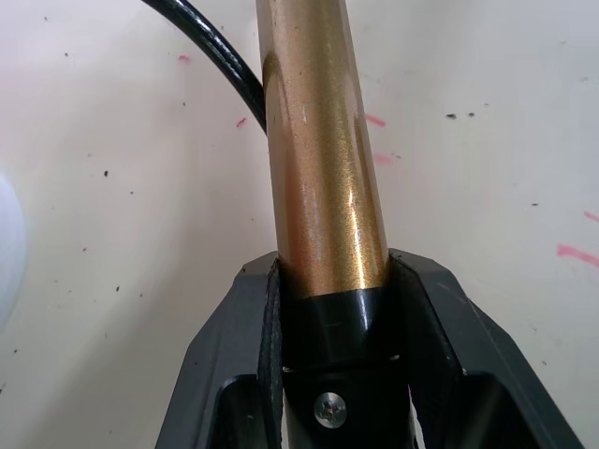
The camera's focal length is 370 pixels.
[INFO] measured depth of the spot at 128,335: 11.6 centimeters
[INFO] camera range to the spot at 119,305: 11.9 centimeters
[INFO] the spot at 314,235 depth value: 8.4 centimeters
[INFO] the spot at 353,263 depth from viewpoint: 8.2 centimeters
[INFO] spatial distance the spot at 119,305 to the spot at 453,281: 10.1 centimeters
